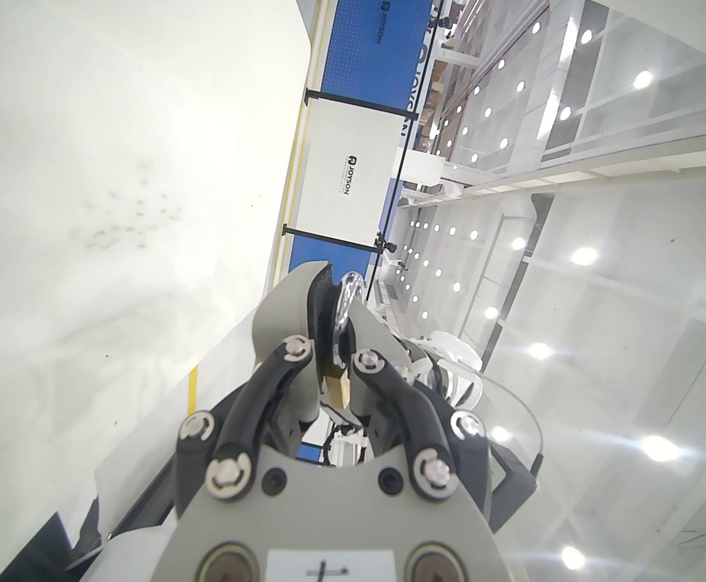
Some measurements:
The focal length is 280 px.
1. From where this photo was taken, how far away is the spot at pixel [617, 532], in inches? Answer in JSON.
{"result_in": 216.1}
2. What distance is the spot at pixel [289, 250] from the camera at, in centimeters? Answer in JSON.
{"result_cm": 335.6}
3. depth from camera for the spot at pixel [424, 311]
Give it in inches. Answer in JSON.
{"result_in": 438.4}
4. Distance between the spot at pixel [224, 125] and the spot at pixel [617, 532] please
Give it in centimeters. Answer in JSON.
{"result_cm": 970.1}
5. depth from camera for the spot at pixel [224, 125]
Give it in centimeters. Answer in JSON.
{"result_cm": 31.9}
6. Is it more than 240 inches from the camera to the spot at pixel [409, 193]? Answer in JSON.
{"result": true}
